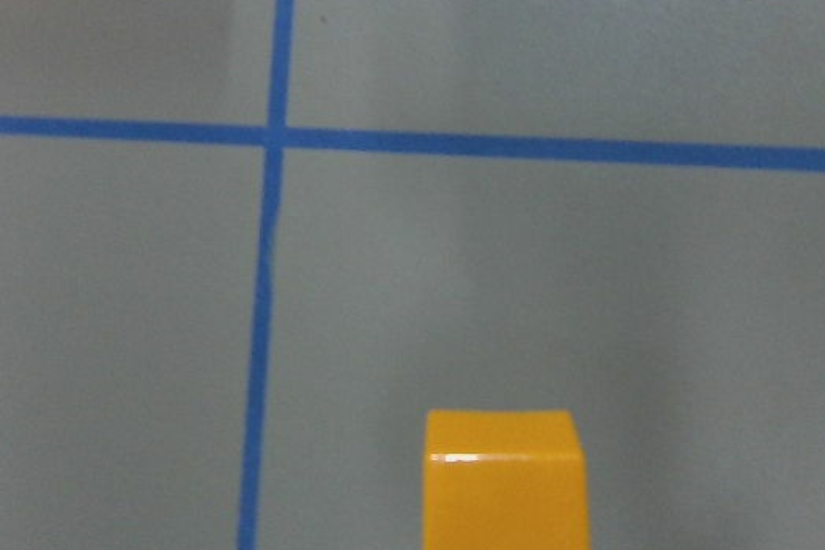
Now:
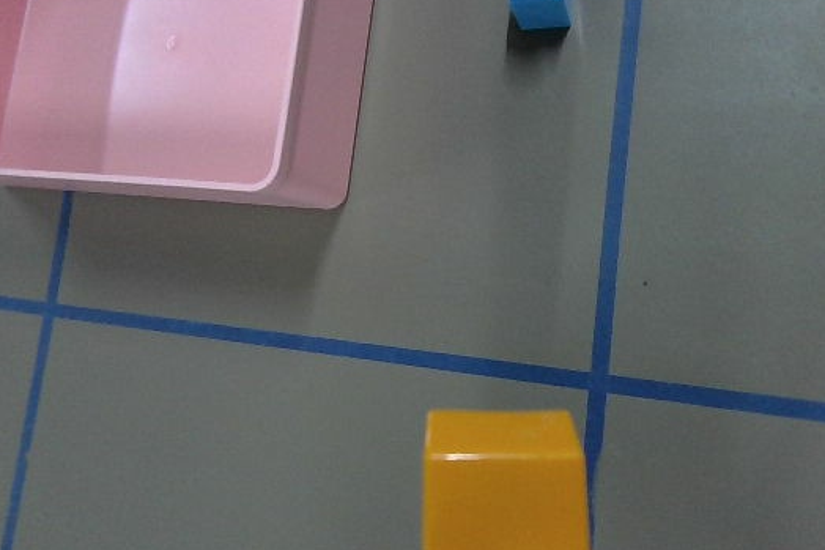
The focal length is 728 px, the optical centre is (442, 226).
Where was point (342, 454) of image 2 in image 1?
[5, 241]
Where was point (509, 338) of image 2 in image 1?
[180, 94]
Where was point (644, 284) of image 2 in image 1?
[324, 22]
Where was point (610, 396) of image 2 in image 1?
[286, 151]
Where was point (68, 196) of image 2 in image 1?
out of view
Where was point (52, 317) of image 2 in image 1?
out of view
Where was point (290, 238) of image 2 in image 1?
out of view
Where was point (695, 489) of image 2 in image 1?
[372, 244]
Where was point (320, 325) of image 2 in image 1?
out of view
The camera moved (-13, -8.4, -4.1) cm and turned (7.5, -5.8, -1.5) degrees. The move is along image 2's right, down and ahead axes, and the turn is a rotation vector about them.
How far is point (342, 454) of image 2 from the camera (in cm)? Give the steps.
In image 1: (5, 241)
Lens distortion: small
Corrected for the turn = (5, 241) rotated by (-7.5, 5.8, 1.5) degrees = (95, 324)
Disparity in x = 95 - 342 = -247 px
Pixels from centre = 95 - 442 = -347 px
Depth = (focal length · move right - pixels from centre · move ahead) / disparity = (728 · (-13) - (-347) · (-4.1)) / (-247) = (-9464 - 1422.7) / (-247) = -10886.7 / (-247) = 44.1 cm
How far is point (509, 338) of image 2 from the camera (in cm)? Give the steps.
In image 1: (180, 94)
Lens distortion: small
Corrected for the turn = (180, 94) rotated by (-7.5, 5.8, 1.5) degrees = (266, 188)
Disparity in x = 266 - 509 = -243 px
Pixels from centre = 266 - 442 = -176 px
Depth = (focal length · move right - pixels from centre · move ahead) / disparity = (728 · (-13) - (-176) · (-4.1)) / (-243) = (-9464 - 721.6) / (-243) = -10185.6 / (-243) = 41.9 cm
